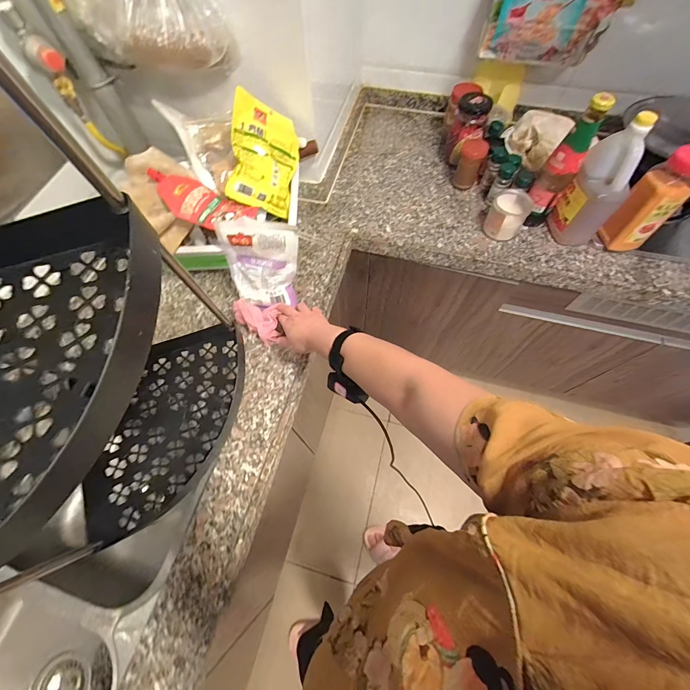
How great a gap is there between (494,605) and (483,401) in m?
0.152

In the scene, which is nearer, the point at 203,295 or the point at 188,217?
the point at 203,295

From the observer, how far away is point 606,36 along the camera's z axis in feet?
3.682

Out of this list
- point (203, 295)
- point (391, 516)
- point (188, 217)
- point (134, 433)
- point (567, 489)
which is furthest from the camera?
point (391, 516)

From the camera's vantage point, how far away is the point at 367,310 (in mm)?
1195

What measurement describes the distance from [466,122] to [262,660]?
5.801 ft

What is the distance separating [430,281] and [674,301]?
56.0 cm

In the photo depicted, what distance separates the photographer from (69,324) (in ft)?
0.834

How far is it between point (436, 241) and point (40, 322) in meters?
0.770

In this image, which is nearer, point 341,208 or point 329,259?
point 329,259

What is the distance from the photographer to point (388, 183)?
0.913m

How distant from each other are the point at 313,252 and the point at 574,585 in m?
0.744

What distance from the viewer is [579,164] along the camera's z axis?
2.252 feet

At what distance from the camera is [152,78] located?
0.751 metres

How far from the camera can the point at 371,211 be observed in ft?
2.800

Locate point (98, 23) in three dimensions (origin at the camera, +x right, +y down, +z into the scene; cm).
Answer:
(-42.7, -55.4, 53.3)

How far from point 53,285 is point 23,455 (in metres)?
0.136

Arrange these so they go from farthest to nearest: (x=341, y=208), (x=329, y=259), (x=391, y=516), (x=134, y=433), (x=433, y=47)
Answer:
1. (x=391, y=516)
2. (x=433, y=47)
3. (x=341, y=208)
4. (x=329, y=259)
5. (x=134, y=433)

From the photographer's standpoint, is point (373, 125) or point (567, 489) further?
point (373, 125)

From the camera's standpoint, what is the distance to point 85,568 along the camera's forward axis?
0.557m

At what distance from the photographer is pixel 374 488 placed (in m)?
1.354

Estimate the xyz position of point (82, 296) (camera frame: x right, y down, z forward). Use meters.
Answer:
(-0.221, -0.041, 0.261)

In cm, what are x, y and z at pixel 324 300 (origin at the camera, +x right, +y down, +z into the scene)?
(-4.8, -10.1, 71.8)
